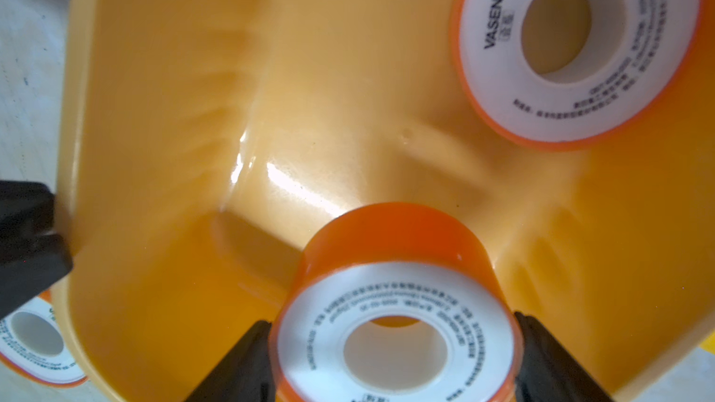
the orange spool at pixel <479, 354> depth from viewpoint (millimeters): 95
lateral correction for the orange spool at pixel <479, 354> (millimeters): right: 25
